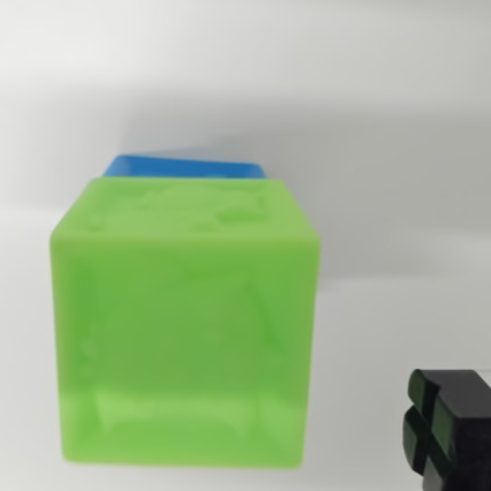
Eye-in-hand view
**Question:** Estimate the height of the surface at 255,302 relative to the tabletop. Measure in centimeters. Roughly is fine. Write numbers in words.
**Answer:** Ten centimetres

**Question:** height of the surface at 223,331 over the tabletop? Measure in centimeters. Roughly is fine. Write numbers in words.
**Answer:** Ten centimetres

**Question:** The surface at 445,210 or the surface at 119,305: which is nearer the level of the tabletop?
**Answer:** The surface at 445,210

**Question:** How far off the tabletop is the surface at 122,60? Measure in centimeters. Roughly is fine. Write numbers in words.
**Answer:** Zero centimetres

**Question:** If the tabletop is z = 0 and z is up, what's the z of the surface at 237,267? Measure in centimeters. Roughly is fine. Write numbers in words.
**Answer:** Ten centimetres

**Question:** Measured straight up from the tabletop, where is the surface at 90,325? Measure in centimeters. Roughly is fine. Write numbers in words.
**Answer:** Ten centimetres

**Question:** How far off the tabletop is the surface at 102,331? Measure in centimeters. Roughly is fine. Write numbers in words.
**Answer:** Ten centimetres

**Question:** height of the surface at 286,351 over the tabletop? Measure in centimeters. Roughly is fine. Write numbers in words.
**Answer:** Ten centimetres

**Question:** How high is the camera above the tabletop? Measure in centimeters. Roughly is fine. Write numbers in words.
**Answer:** Twenty-one centimetres

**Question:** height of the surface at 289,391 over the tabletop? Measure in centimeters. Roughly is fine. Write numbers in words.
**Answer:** Ten centimetres

